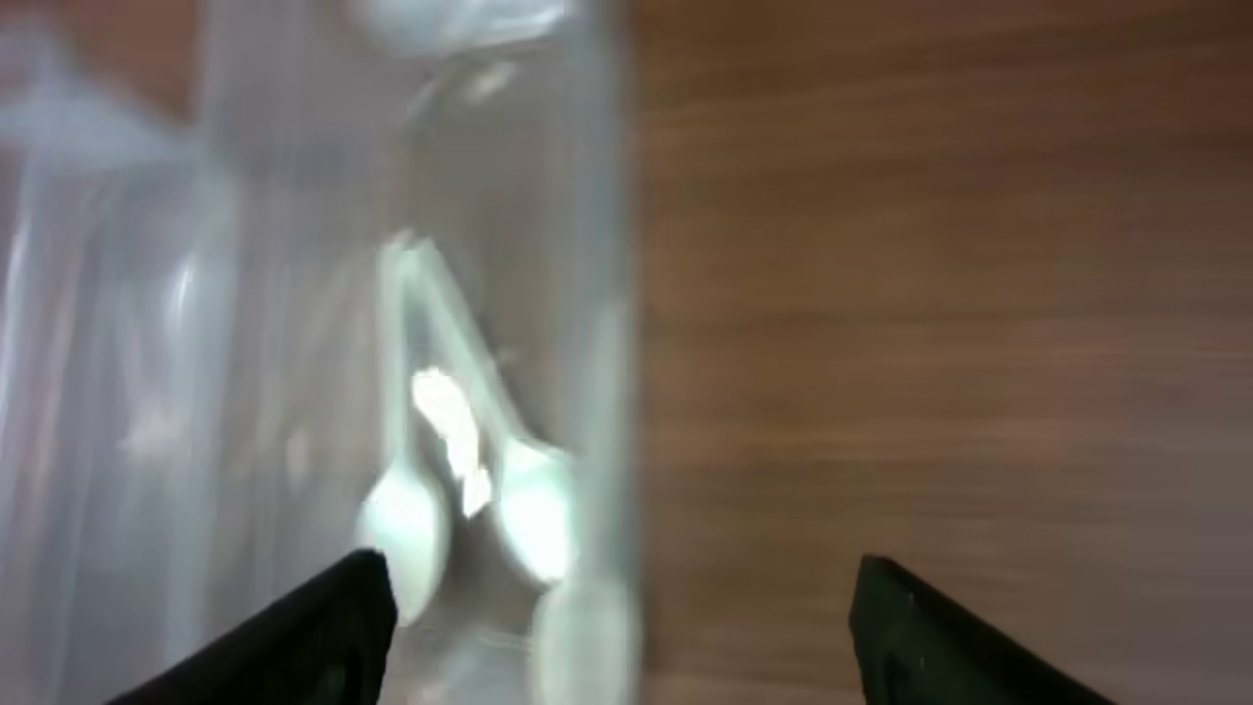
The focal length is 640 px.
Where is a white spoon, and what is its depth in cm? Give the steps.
Pixel: (402, 519)
Edge pixels: (403, 245), (403, 625)
Span in the image = 625 − 245 = 380 px
True span ≈ 17.1 cm
Depth = focal length × true span / span in the image = 640 × 17.1 / 380 = 28.8 cm
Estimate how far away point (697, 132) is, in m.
0.277
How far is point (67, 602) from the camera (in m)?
0.321
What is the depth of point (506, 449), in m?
0.275
